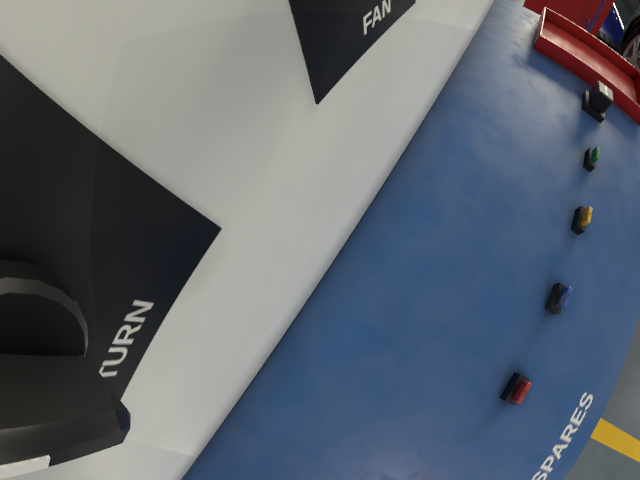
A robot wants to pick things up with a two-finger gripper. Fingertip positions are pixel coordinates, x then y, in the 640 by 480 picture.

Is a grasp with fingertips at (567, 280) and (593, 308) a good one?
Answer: No

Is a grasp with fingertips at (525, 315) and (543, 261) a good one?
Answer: No

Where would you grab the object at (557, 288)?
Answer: [[543, 290], [567, 307]]

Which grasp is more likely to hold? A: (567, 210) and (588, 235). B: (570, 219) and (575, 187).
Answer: A

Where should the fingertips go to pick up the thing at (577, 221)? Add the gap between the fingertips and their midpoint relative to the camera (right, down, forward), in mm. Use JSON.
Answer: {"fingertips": [[568, 211], [590, 229]], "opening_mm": 35, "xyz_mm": [265, -20, 214]}

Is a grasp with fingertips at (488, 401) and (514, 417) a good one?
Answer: No

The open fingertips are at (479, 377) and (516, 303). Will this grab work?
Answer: No

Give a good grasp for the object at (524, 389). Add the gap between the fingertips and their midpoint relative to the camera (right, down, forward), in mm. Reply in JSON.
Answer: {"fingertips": [[500, 380], [527, 396]], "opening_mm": 35, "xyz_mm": [166, 127, 188]}

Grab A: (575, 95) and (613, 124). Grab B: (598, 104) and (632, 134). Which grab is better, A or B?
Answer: A

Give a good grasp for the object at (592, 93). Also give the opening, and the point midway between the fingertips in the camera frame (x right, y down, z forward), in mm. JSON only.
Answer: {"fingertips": [[581, 89], [609, 119]], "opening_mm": 57, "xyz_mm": [375, -185, 237]}

